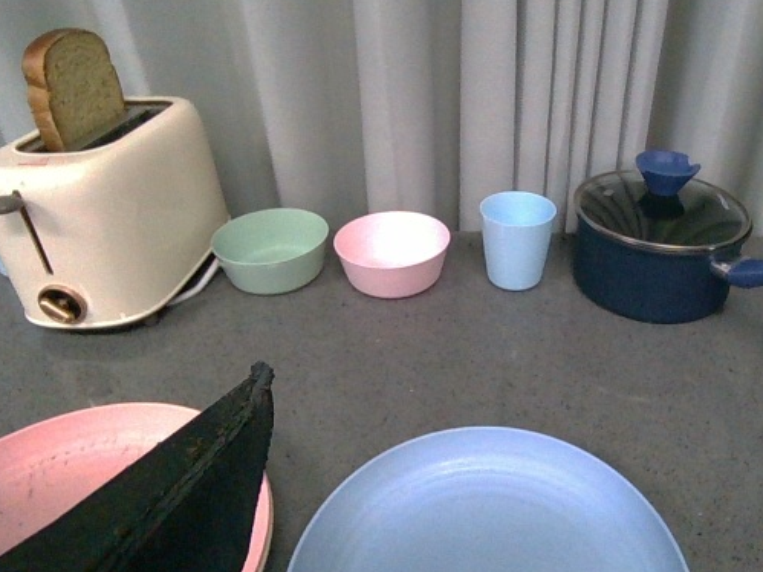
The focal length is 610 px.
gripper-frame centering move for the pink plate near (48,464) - 29.1 centimetres left; 25.1 centimetres down
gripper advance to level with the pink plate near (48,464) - 20.2 centimetres
